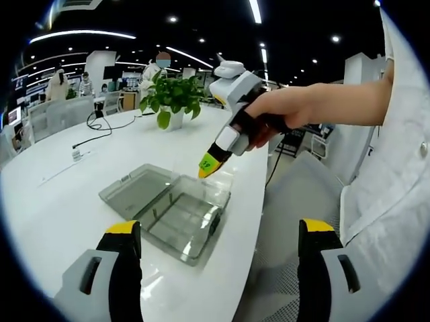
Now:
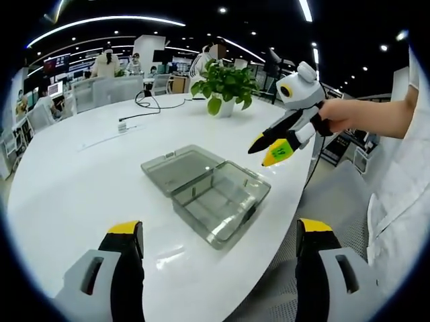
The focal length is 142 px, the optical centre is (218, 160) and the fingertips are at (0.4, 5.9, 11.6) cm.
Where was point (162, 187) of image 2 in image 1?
[123, 214]
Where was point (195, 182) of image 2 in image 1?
[154, 202]
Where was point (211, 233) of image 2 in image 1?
[182, 253]
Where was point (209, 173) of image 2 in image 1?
[167, 190]
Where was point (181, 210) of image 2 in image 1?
[147, 235]
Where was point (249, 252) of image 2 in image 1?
[225, 263]
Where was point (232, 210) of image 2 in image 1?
[197, 224]
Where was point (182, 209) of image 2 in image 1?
[147, 234]
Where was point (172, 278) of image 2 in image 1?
[159, 303]
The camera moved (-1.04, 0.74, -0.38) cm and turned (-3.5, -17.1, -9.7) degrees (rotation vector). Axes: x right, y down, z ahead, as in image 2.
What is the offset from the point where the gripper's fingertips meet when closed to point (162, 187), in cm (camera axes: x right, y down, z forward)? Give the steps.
Match in image 1: (123, 214)
Lens distortion: too large to triangulate
Estimated depth ≈ 24.1 cm
Right of the camera ≈ -10.2 cm
Down from the camera ≈ 5.0 cm
Offset = (right, down, depth) − fingertips = (-10.2, 5.0, 24.1) − (0.4, 5.9, 11.6) = (-10.6, -0.9, 12.5) cm
Between the fingers? no
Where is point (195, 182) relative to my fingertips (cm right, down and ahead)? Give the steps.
Match in image 1: (154, 202)
Lens distortion: small
Without the rotation = (154, 202) rotated by (3.5, 17.1, 9.7) degrees = (196, 183)
Shift in x = 196 − 195 = 1 px, too small to triangulate
Estimated depth ≈ 26.1 cm
Right of the camera = (x − centre x) × depth / focal length = (195 − 218) × 26.1 / 142 = -4.2 cm
Down from the camera = (y − centre y) × depth / focal length = (182 − 160) × 26.1 / 142 = 4.0 cm
Offset = (right, down, depth) − fingertips = (-4.2, 4.0, 26.1) − (0.4, 5.9, 11.6) = (-4.6, -1.9, 14.5) cm
Between the fingers? no
